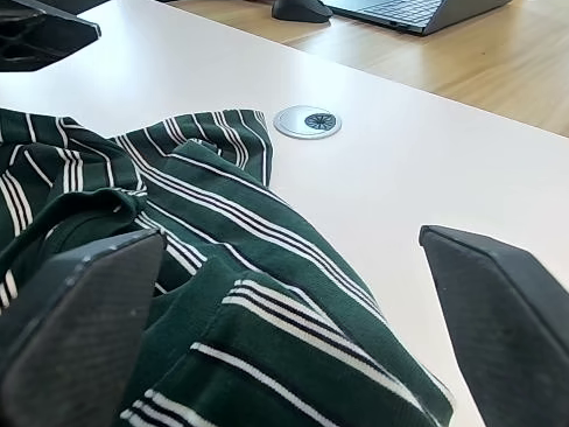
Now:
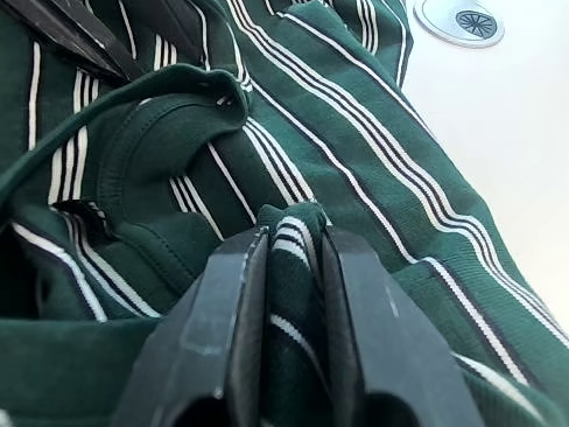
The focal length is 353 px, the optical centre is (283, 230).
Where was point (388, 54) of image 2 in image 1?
[256, 160]
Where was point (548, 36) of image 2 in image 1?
[374, 117]
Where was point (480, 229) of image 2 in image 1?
[317, 258]
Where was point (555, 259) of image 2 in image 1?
[402, 268]
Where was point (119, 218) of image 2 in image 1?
hidden
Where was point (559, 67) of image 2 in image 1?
[385, 135]
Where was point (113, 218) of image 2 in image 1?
hidden
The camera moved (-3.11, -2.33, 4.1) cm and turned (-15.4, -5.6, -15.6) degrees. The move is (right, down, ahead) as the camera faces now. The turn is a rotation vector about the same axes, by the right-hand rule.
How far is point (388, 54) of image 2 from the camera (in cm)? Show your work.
Same point in image 1: (256, 160)
Lens distortion: small
Corrected for the turn = (256, 160) rotated by (15.4, 5.6, 15.6) degrees = (325, 54)
Disparity in x = 325 − 388 = -63 px
Pixels from centre = 325 − 283 = 42 px
Depth = (focal length × move right − pixels from centre × move ahead) ÷ disparity = (353 × (-3.11) − 42 × 4.1) ÷ (-63) = (-1097.83 − 172.2) ÷ (-63) = -1270.03 ÷ (-63) = 20.2 cm
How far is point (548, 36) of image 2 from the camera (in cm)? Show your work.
Same point in image 1: (374, 117)
Lens distortion: small
Corrected for the turn = (374, 117) rotated by (15.4, 5.6, 15.6) degrees = (472, 35)
Disparity in x = 472 − 548 = -76 px
Pixels from centre = 472 − 283 = 189 px
Depth = (focal length × move right − pixels from centre × move ahead) ÷ disparity = (353 × (-3.11) − 189 × 4.1) ÷ (-76) = (-1097.83 − 774.9) ÷ (-76) = -1872.73 ÷ (-76) = 24.6 cm
